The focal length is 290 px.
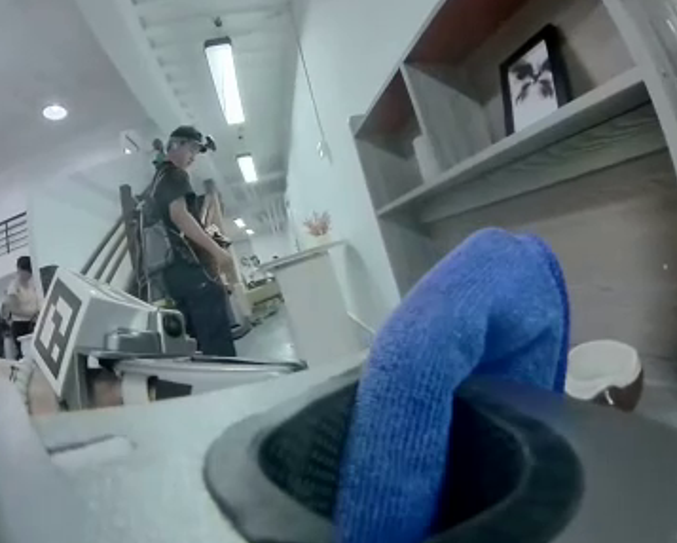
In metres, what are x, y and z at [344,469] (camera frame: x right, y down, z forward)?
(0.000, 0.059, 0.080)

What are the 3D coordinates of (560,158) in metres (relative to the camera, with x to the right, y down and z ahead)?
(0.299, -0.147, 0.294)

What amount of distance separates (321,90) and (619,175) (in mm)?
1643

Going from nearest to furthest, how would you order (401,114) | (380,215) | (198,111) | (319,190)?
1. (401,114)
2. (380,215)
3. (319,190)
4. (198,111)

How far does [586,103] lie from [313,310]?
4.576ft

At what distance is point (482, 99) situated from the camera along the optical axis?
40.6 cm

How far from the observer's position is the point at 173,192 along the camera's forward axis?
1.339 meters

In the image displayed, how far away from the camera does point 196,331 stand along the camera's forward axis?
146.8 cm

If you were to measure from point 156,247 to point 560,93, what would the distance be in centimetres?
157.4

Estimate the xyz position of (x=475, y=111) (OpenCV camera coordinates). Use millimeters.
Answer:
(234, -281, 413)

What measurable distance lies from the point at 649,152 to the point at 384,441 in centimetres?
38.4

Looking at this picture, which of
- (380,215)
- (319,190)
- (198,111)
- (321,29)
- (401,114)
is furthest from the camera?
(198,111)

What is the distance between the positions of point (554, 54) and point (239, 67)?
2.886 m

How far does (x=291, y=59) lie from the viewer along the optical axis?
6.576 feet

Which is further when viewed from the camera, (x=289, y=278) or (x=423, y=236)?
(x=289, y=278)

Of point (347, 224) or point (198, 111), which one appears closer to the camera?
point (347, 224)

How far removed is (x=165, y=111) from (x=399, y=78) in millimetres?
2794

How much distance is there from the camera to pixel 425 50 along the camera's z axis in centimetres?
35.5

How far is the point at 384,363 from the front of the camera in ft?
0.263

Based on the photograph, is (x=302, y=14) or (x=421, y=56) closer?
(x=421, y=56)

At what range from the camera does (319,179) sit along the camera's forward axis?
2.117 metres

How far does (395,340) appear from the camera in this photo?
0.272ft

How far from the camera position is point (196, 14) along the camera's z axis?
155.2cm
